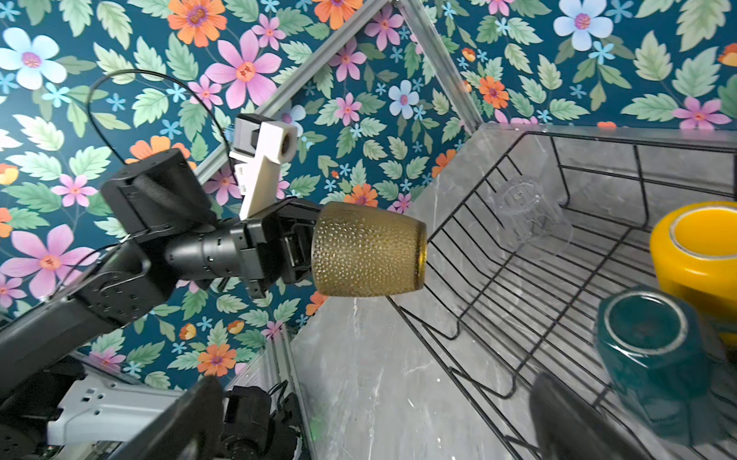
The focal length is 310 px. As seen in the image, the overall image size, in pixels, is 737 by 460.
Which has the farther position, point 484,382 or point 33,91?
point 33,91

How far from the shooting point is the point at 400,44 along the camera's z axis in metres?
0.741

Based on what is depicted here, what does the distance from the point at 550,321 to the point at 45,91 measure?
87.9 centimetres

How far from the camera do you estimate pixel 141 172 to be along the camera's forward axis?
0.269 meters

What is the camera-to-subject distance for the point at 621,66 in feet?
1.526

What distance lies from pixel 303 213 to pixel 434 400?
1.071 feet

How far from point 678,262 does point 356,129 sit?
2.103ft

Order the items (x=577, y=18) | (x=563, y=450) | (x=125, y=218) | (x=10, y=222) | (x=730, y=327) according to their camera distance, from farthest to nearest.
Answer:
1. (x=10, y=222)
2. (x=577, y=18)
3. (x=125, y=218)
4. (x=730, y=327)
5. (x=563, y=450)

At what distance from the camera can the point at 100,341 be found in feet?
2.248

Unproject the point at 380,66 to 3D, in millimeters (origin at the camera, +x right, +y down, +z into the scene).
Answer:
(32, -377, 739)

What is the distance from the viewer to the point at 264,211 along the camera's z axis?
28.4cm

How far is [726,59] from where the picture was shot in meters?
0.365

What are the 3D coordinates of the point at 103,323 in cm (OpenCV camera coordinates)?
(-26.5, 8.7, 32.0)

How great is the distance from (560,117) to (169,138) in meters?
0.803

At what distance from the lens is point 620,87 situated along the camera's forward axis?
49.0 centimetres

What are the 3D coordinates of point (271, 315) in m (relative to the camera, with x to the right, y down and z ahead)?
(-0.249, 0.206, 0.817)

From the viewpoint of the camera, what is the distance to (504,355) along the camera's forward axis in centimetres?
42.1

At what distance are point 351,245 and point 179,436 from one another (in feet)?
0.505

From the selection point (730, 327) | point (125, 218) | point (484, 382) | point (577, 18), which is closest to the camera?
point (730, 327)

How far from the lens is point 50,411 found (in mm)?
393

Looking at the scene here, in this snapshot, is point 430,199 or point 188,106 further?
point 430,199

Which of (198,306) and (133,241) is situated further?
(198,306)

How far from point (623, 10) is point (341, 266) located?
52.1 cm
